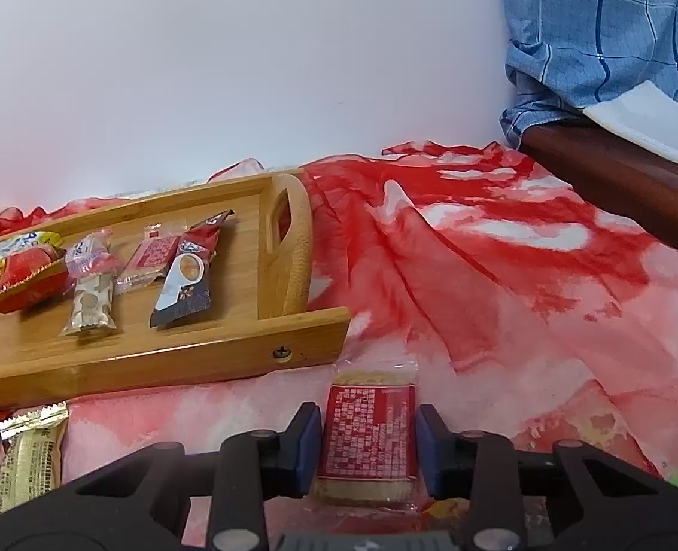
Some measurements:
Q1. Distance from camera to the blue checked shirt seen at x=613, y=14 minus distance to the red label seen at x=368, y=439: what is it?
A1. 35.8 centimetres

Q2. Camera-to-spot at x=135, y=501 range?
A2. 6.2 centimetres

Q3. How far does the camera sit from the spot at x=172, y=307?
A3. 22.3 centimetres

Q4. From this vantage point, how far off is the spot at x=555, y=172?
A4. 50.1 centimetres

